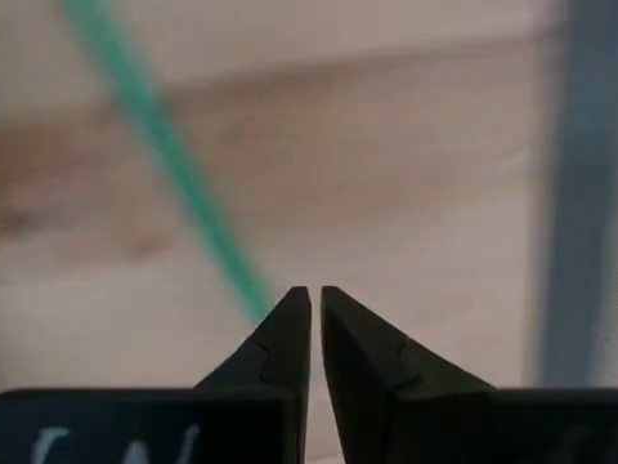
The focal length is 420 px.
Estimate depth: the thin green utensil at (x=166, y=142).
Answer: Estimated at 115 mm.
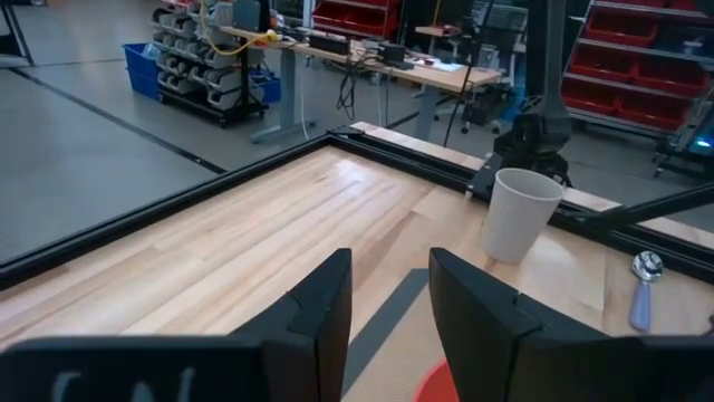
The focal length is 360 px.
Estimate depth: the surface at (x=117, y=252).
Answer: Estimated at 418 mm.
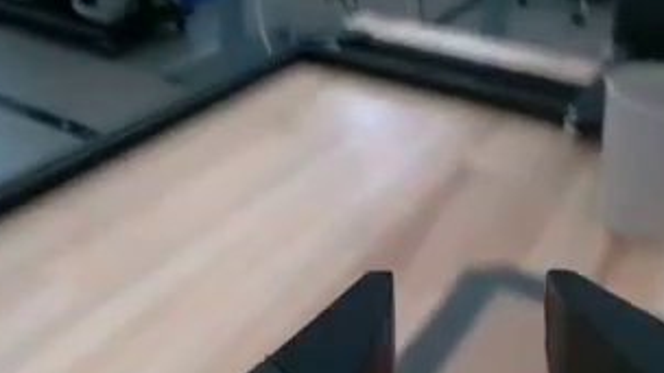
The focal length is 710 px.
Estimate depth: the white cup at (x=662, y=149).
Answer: Estimated at 445 mm.
